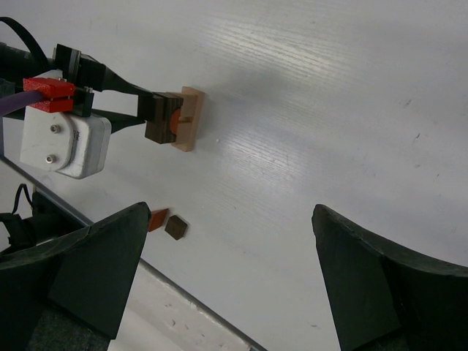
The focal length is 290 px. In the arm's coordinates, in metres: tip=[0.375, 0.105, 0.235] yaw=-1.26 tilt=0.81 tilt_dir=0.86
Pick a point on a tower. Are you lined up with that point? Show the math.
Tower: at (183, 119)
Going straight down, the gripper lands at: (327, 155)
Offset right in the picture ≈ -0.184 m
Offset up in the picture ≈ 0.041 m
Picture right, in the arm's axes = (cos(yaw), sin(yaw)) = (cos(-1.26), sin(-1.26)) = (0.306, -0.952)
Picture up, in the arm's axes = (-sin(yaw), cos(yaw)) = (0.952, 0.306)
Move = offset right × picture right + offset up × picture up = -0.184 × (0.306, -0.952) + 0.041 × (0.952, 0.306) = (-0.017, 0.188) m
Target = tip + move = (0.375, 0.105) + (-0.017, 0.188) = (0.358, 0.293) m
Distance to move = √((-0.017)² + 0.188²) = 0.189 m
Lined up (within 0.02 m)? 0.189 ≥ 0.02, so no
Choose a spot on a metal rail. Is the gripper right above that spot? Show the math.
Metal rail: at (183, 293)
Going straight down, the gripper lands at: (327, 155)
Offset right in the picture ≈ -0.237 m
Offset up in the picture ≈ -0.263 m
Picture right, in the arm's axes = (cos(yaw), sin(yaw)) = (cos(-1.26), sin(-1.26)) = (0.306, -0.952)
Picture up, in the arm's axes = (-sin(yaw), cos(yaw)) = (0.952, 0.306)
Move = offset right × picture right + offset up × picture up = -0.237 × (0.306, -0.952) + (-0.263) × (0.952, 0.306) = (-0.323, 0.145) m
Target = tip + move = (0.375, 0.105) + (-0.323, 0.145) = (0.052, 0.250) m
Distance to move = √((-0.323)² + 0.145²) = 0.354 m
Lined up (within 0.02 m)? 0.354 ≥ 0.02, so no
